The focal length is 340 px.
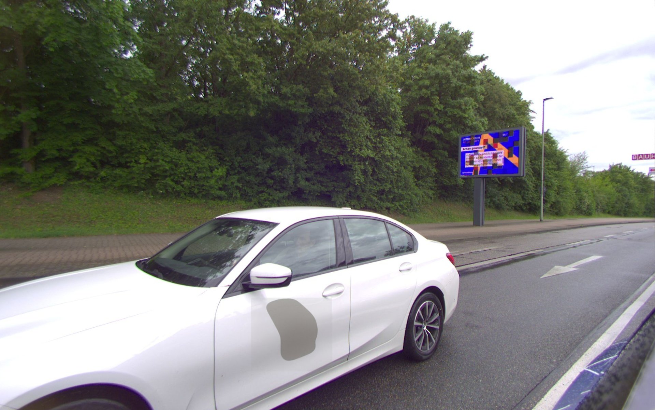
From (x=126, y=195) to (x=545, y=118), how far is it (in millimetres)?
31834

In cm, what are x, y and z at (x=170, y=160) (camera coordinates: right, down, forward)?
(-694, -175, 1536)

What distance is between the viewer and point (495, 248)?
11.4m

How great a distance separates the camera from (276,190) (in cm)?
1758

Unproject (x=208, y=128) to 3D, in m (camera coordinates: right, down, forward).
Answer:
(-6.13, -3.74, 18.14)

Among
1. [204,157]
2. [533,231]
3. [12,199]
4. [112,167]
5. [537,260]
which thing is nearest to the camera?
[537,260]

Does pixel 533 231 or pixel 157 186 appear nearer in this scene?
pixel 157 186

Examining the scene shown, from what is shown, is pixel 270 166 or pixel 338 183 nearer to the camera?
pixel 270 166

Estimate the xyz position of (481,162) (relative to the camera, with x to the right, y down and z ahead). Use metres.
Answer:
(9.98, -2.31, 21.35)

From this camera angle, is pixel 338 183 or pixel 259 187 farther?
pixel 338 183

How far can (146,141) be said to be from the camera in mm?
15210

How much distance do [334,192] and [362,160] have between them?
2.92 m

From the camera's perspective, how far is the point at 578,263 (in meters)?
8.82

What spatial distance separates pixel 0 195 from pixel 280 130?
11.3 metres

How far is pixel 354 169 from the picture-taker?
18.0 m

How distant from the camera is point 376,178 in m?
22.6

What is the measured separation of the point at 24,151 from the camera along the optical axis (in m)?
13.0

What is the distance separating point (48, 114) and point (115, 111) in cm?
451

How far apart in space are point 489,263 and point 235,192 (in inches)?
501

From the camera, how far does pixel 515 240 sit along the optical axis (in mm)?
14666

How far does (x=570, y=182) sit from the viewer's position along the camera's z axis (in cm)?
4475

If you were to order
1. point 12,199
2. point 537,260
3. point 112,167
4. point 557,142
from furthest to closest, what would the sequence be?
point 557,142 > point 112,167 > point 12,199 > point 537,260

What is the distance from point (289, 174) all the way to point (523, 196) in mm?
30656
